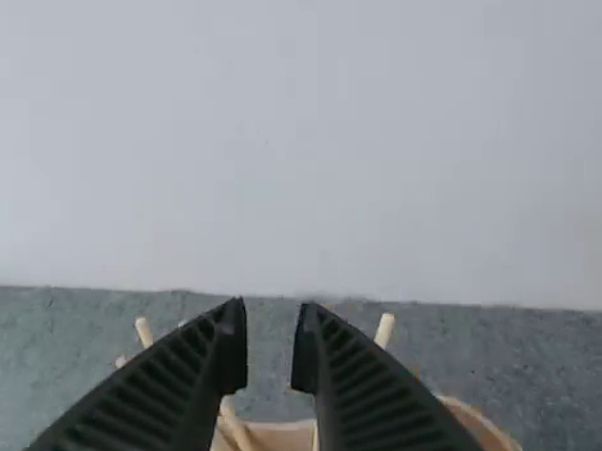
(1) I want to know how far point <417, 363> is from the camera. (Unit: m) No need to be exact.
Solution: 0.47 m
(2) please estimate depth for point <80, 418>
(Unit: m) No need to be exact.
Solution: 0.09 m
(3) Does point <392, 217> fall at a range of less than 0.21 m from the camera? Answer yes or no.
Solution: No
(4) Depth reading at point <127, 155>? (Unit: m) No need to be exact.
Solution: 0.49 m
(5) Depth-wise, point <550, 329> or point <526, 137>: which comes first?
Solution: Point <526, 137>
(6) Straight-line distance, point <80, 418> to point <417, 363>? (Unit: m) No need to be exact.
Solution: 0.41 m
(7) From where this photo was taken, how far away is point <543, 370>? (Unit: m) No need to be exact.
Solution: 0.44 m
